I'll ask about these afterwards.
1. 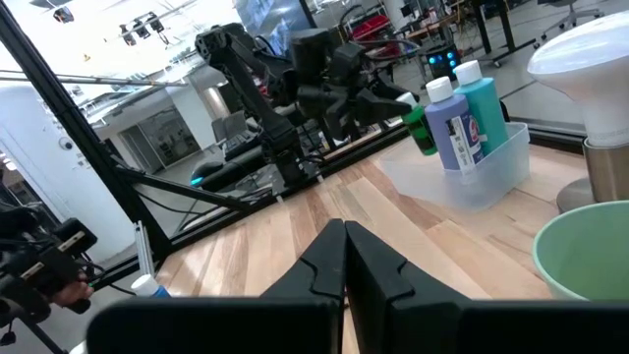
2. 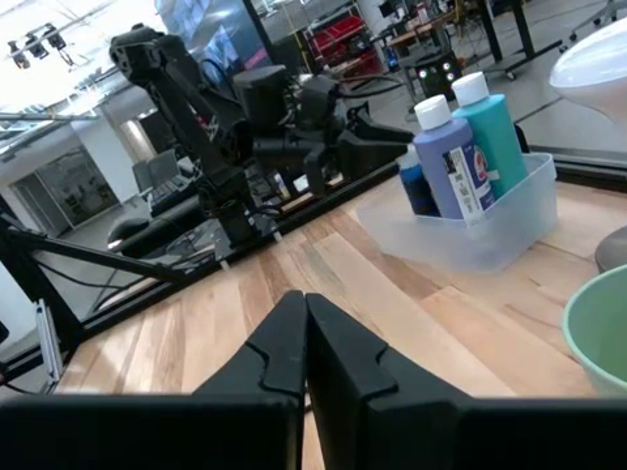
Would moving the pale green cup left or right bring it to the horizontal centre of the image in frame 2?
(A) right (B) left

B

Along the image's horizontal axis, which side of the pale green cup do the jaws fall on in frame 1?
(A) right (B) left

B

